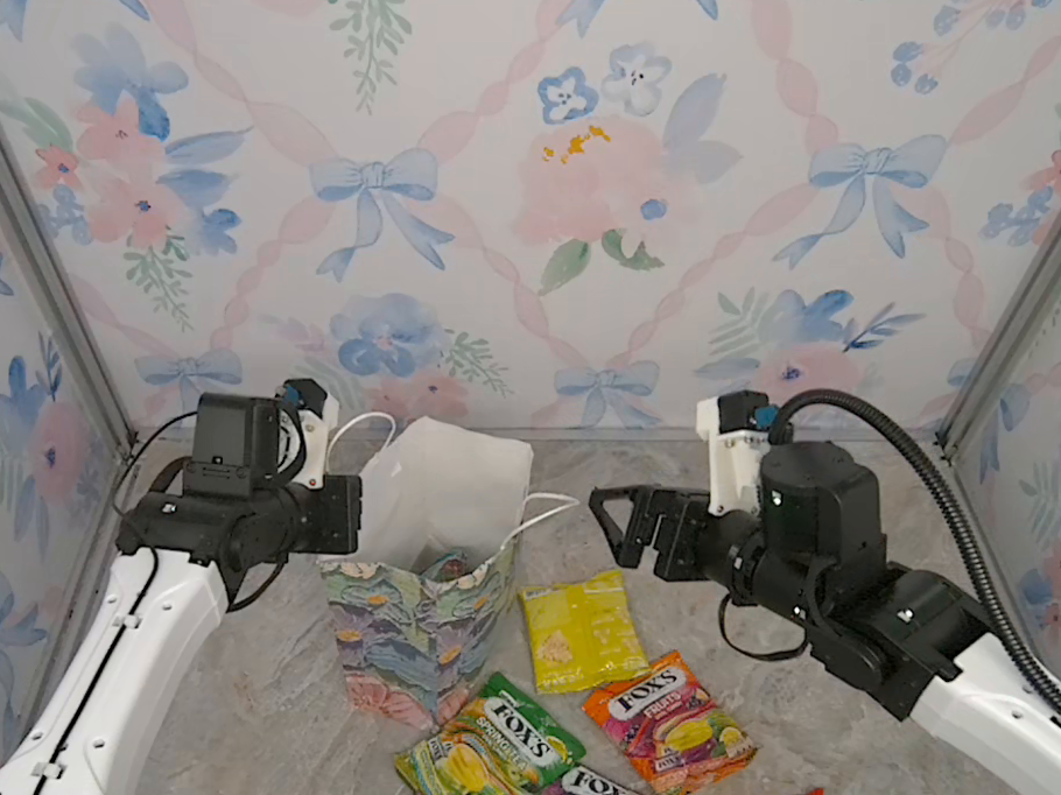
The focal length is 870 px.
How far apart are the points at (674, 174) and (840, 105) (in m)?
0.181
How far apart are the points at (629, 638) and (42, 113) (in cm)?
84.9
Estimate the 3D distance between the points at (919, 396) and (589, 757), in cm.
72.3
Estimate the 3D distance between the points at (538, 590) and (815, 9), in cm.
66.5
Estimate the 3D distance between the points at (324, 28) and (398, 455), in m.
0.427
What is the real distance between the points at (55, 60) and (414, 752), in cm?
79.4
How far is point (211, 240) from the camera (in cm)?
103.6
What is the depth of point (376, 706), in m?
0.956
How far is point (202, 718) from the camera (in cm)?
95.8
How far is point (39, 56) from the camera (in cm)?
87.6
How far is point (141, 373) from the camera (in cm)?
119.1
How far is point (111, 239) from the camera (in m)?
1.029
